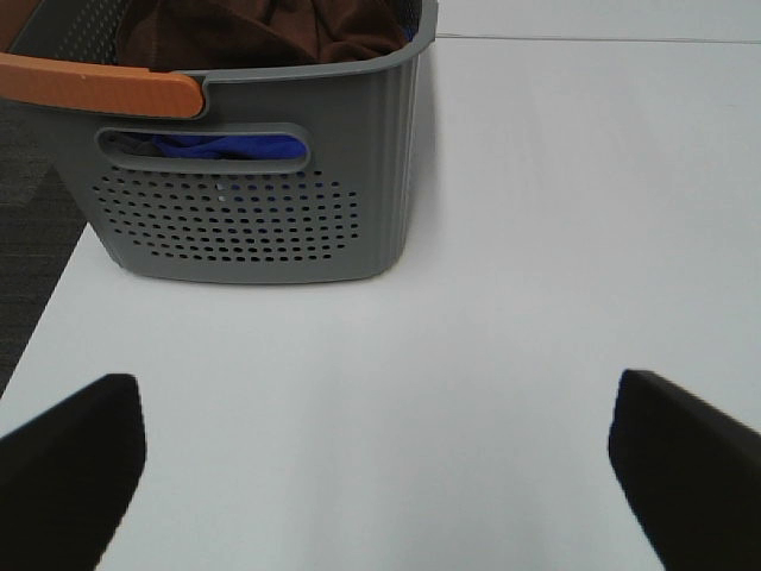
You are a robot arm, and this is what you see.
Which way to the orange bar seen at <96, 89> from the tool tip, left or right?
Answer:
left
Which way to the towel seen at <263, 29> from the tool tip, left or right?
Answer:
left
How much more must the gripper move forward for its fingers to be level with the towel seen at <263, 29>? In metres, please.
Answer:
0.371 m
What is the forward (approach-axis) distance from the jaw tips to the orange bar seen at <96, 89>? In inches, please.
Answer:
8.4 in
